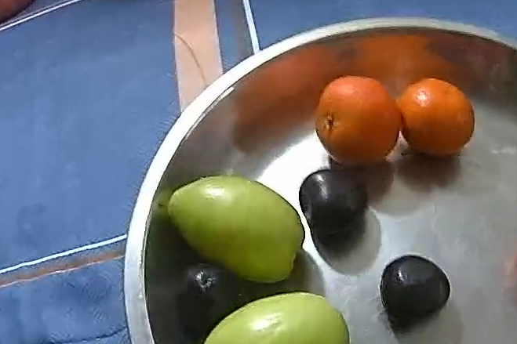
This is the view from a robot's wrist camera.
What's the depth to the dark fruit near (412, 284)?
172 mm

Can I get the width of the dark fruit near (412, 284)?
26 mm

